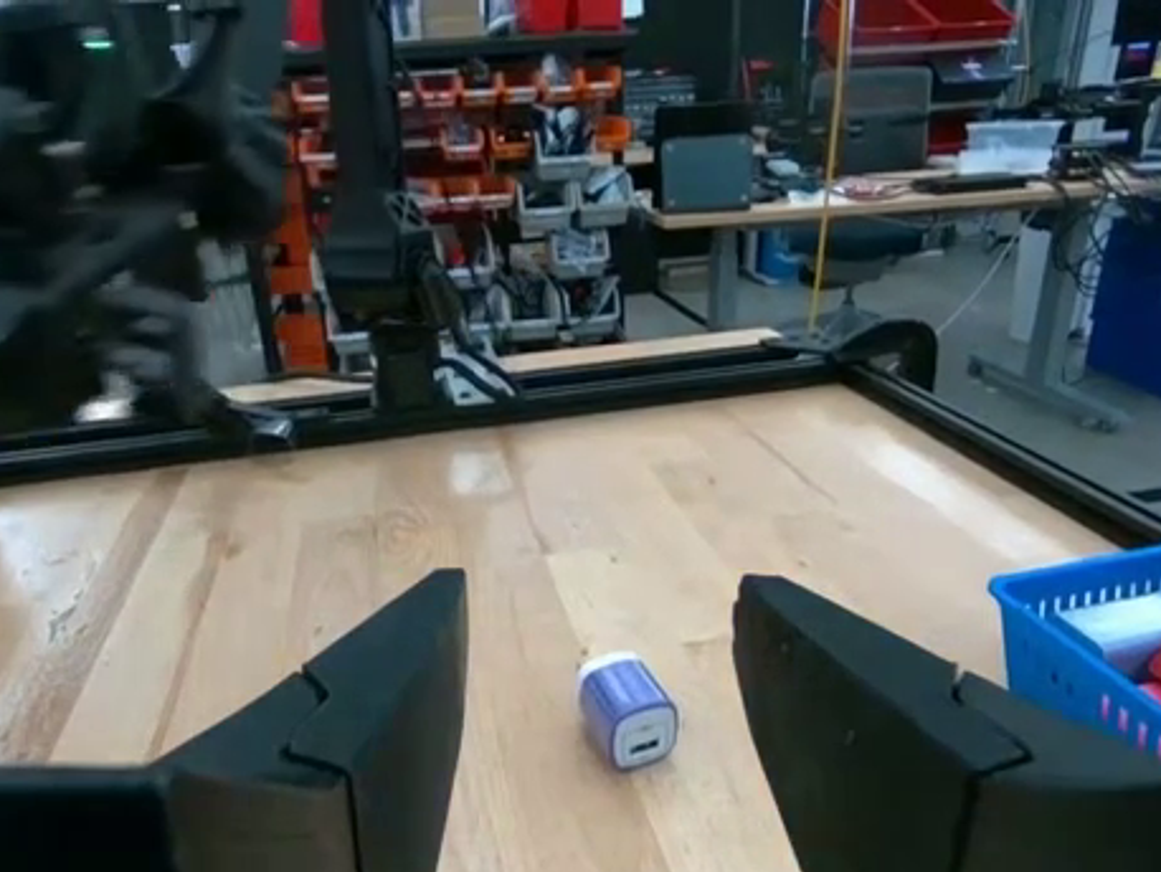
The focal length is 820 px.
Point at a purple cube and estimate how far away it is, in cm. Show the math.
Location: (627, 711)
Opposite edges: (588, 659), (659, 758)
Apparent size = √((659 − 588)² + (758 − 659)²) = 122 px
Actual size ≈ 4.6 cm
Distance = focal length × actual size / apparent size = 820 × 4.6 / 122 = 30.9 cm
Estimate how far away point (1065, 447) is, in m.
2.547
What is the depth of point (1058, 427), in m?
2.689
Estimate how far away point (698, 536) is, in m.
0.482
